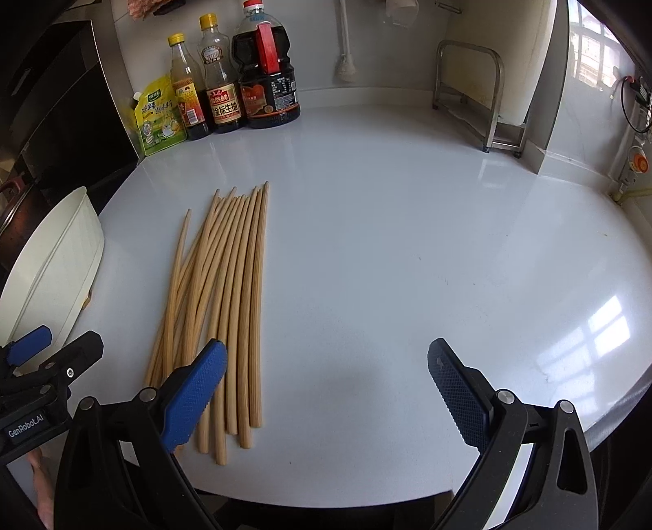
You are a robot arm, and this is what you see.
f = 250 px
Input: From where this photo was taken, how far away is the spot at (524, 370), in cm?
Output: 12.5 centimeters
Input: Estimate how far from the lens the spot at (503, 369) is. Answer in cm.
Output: 12.9 centimeters
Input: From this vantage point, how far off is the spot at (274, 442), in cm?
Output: 11.9 centimeters
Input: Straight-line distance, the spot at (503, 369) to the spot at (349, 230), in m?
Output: 0.164 meters
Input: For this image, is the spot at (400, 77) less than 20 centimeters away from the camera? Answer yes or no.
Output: No
